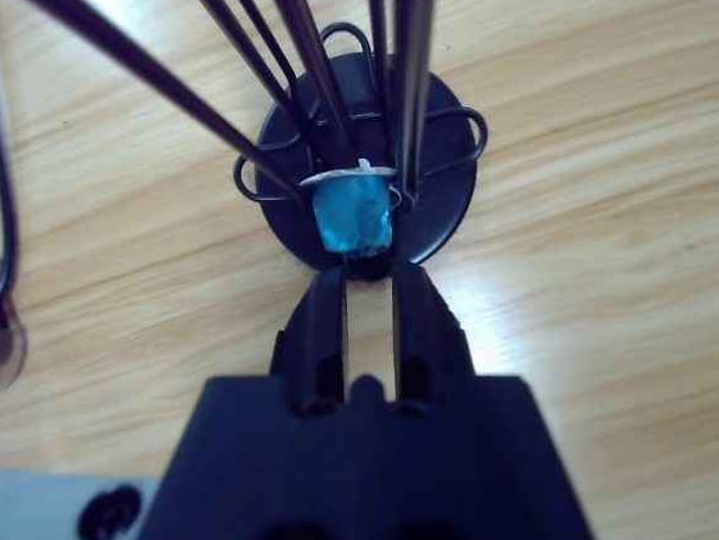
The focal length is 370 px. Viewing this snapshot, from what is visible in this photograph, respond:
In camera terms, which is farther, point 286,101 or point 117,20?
point 117,20

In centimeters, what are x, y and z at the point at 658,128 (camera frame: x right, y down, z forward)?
(14.4, -6.8, 17.8)

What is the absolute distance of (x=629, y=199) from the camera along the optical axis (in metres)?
0.180

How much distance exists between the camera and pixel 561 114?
0.183 metres

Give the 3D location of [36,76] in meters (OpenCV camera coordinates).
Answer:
(-0.185, -0.110, 0.214)

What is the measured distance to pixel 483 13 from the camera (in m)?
0.187

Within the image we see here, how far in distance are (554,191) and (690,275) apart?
77mm

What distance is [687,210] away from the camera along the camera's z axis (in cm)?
17.7

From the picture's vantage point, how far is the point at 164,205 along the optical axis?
0.675ft

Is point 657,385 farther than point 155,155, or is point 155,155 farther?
point 155,155

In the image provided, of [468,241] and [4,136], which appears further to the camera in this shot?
[4,136]

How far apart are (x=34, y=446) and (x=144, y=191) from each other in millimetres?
167

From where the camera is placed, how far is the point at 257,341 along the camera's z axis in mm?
200

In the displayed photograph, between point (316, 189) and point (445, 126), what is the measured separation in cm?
8.9

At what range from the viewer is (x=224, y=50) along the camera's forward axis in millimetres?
201

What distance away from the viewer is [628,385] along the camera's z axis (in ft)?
0.588

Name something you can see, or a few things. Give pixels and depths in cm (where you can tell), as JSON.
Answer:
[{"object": "blue coffee capsule", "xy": [352, 215], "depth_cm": 12.5}, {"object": "black wire capsule holder", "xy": [442, 196]}]

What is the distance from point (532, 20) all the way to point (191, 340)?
24.0 centimetres
